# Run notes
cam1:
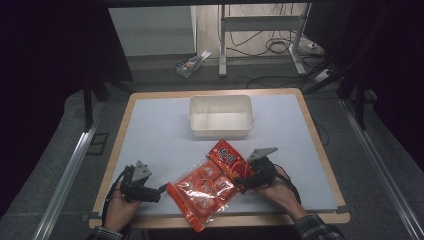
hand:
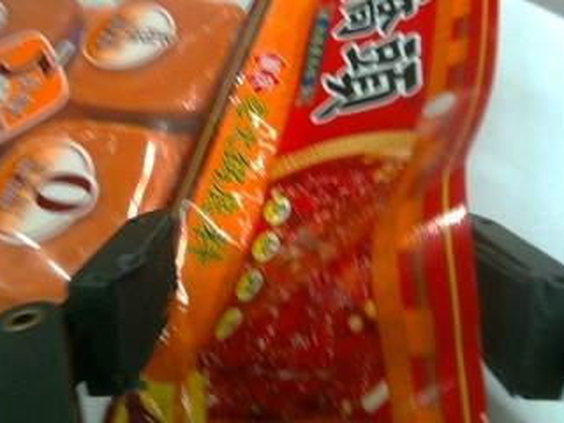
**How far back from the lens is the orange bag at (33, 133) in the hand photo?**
4.9 in

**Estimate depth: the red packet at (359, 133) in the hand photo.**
4.3 in

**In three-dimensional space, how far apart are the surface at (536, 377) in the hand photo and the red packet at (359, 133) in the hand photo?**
2.7 in

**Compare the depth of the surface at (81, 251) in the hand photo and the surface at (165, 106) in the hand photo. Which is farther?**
the surface at (165, 106) in the hand photo

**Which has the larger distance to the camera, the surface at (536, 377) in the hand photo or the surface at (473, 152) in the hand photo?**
the surface at (473, 152) in the hand photo

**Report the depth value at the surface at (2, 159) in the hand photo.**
4.7 in

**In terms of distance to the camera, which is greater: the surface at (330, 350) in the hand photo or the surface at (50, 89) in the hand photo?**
the surface at (50, 89) in the hand photo

